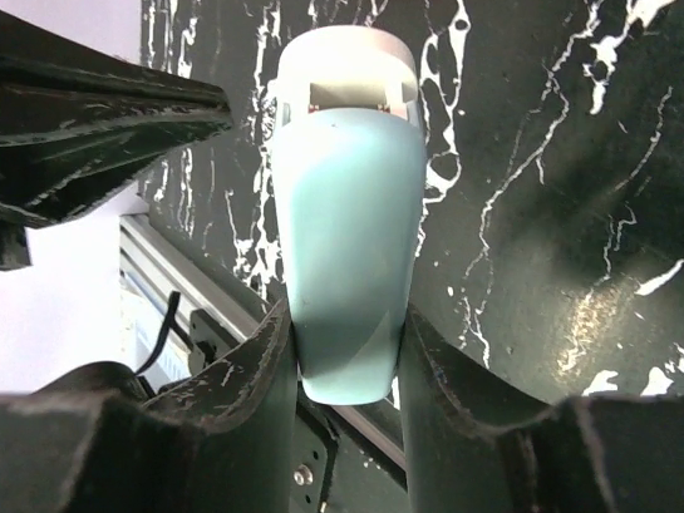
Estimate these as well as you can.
Of the spot at (590, 33) and the spot at (299, 16), nearest the camera position is the spot at (590, 33).
